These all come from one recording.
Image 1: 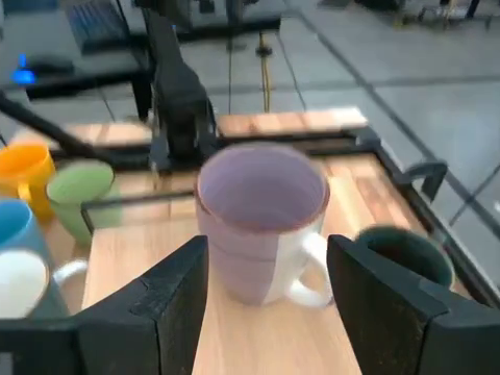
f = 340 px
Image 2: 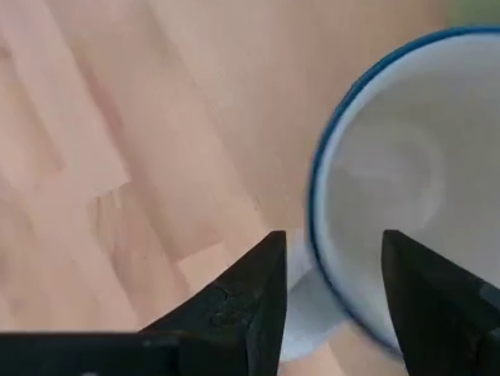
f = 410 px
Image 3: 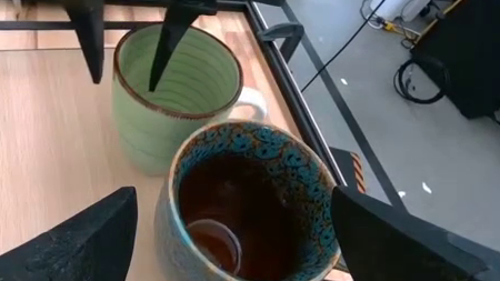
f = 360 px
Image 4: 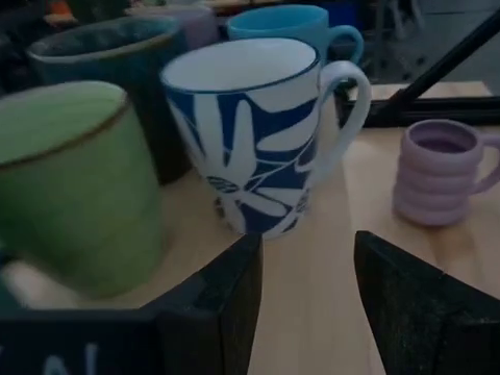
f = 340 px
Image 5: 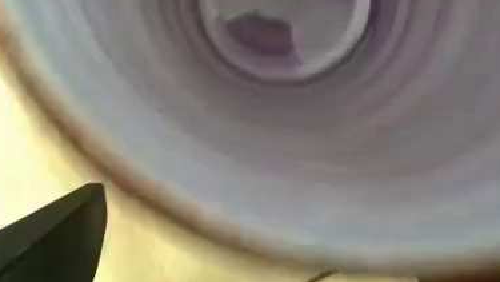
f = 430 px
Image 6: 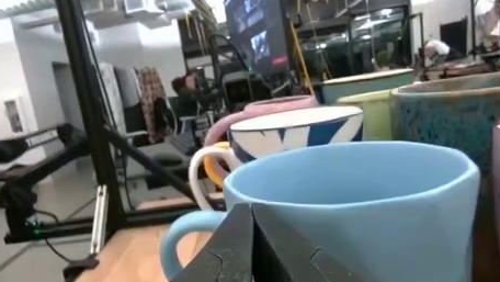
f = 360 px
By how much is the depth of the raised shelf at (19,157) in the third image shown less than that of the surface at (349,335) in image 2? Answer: 8.5 cm
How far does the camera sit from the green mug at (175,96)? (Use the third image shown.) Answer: around 29.3 cm
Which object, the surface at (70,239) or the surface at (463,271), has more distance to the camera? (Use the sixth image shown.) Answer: the surface at (70,239)
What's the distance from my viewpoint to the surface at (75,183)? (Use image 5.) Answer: around 14.8 cm
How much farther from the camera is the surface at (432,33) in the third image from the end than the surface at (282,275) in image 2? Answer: 284.9 cm
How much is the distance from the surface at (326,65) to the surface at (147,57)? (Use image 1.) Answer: around 262.8 cm
